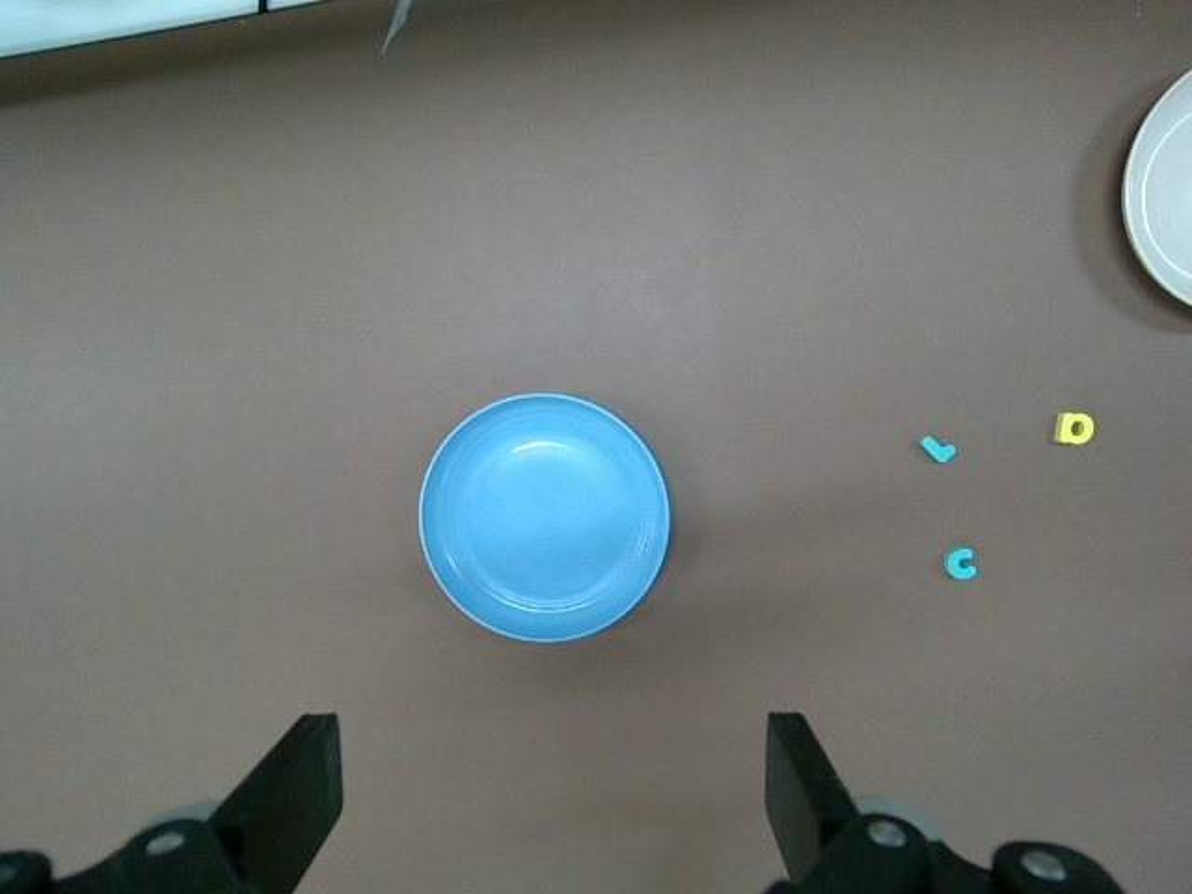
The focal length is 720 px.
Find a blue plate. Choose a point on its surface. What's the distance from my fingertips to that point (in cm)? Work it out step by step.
Where the fingertips would meet: pixel (556, 728), depth ≈ 16.4 cm
Blue plate: pixel (544, 513), depth ≈ 58.4 cm
Ahead = object depth - fingertip depth = 58.4 - 16.4 = 42.0 cm
Right of the fingertips ≈ -3.6 cm
Down from the fingertips ≈ -1.6 cm
Straight-line distance = √(ahead² + right² + down²) = √(42.0² + (-3.6)² + (-1.6)²) = 42.2 cm
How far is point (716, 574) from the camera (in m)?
0.588
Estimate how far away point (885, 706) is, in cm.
59.0
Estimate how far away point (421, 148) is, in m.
0.571
